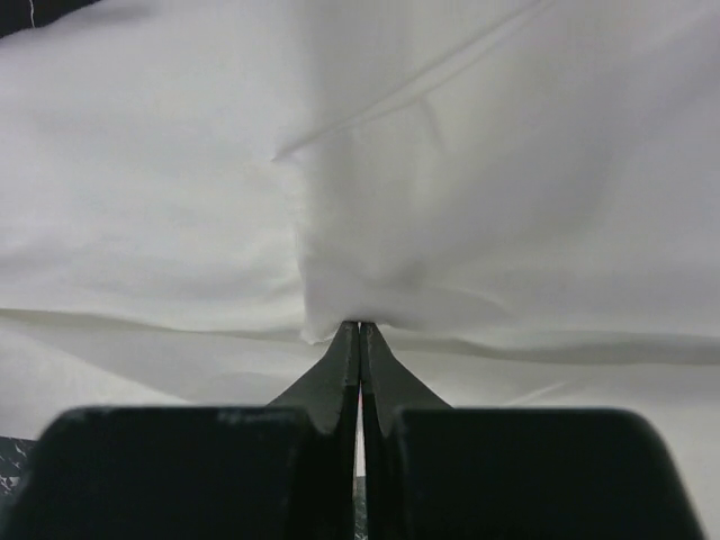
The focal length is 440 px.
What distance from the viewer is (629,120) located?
108mm

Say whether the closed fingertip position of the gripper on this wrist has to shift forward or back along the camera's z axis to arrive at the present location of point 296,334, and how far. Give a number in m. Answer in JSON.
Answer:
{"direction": "forward", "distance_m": 0.027}

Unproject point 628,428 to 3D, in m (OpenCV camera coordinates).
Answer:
(0.020, 0.012, 0.034)

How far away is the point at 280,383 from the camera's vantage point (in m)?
0.195

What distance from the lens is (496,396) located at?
0.162 metres

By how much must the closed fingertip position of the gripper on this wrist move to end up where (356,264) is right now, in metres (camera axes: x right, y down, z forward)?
(-0.001, -0.023, 0.001)

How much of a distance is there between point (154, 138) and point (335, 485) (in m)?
0.147

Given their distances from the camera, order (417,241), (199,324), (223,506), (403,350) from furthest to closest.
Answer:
(199,324) → (403,350) → (417,241) → (223,506)

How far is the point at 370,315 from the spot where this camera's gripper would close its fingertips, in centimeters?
1.1

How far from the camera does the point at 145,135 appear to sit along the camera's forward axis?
0.158 meters

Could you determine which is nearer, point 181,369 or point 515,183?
point 515,183

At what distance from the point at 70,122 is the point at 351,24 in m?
0.118

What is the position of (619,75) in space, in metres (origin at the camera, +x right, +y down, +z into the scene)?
(0.061, -0.048, 0.105)

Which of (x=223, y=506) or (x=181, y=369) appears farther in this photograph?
(x=181, y=369)

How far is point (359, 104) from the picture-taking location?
0.129 metres

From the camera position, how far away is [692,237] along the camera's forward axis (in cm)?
11.6

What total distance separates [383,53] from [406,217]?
4.7cm

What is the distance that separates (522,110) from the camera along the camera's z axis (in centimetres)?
11.5

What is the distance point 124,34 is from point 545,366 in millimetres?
180

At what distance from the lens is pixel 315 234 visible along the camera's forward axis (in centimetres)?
15.1

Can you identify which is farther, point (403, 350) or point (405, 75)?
point (403, 350)

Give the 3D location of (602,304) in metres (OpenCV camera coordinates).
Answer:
(0.072, 0.009, 0.132)

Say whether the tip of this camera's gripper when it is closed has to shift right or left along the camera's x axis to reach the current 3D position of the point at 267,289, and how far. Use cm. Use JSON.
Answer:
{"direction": "left", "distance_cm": 3.6}

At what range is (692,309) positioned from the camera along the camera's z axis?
12.4cm

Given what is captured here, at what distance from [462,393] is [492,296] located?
0.044 metres

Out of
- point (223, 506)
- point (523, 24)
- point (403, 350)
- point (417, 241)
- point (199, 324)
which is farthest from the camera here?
point (199, 324)

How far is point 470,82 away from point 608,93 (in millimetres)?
33
